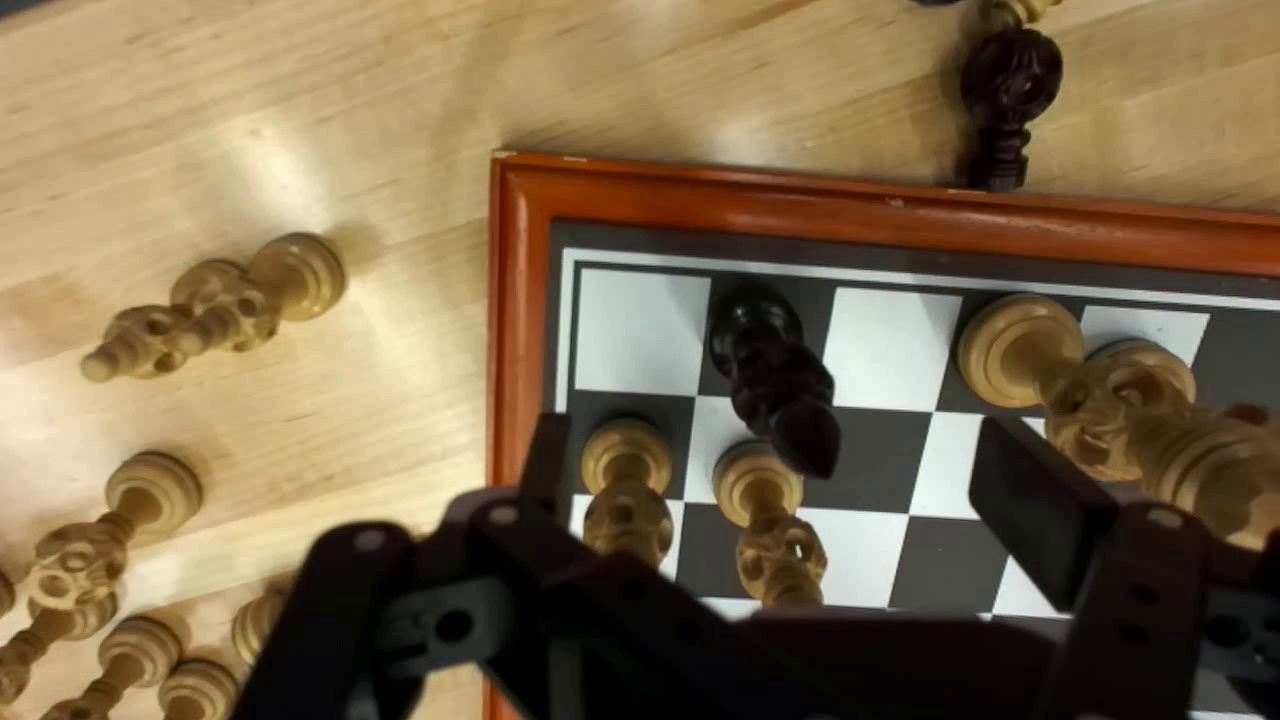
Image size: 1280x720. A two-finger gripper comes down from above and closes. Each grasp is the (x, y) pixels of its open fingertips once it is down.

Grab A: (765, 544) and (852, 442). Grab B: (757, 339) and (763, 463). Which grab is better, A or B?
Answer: B

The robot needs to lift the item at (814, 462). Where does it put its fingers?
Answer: [[722, 468], [842, 325]]

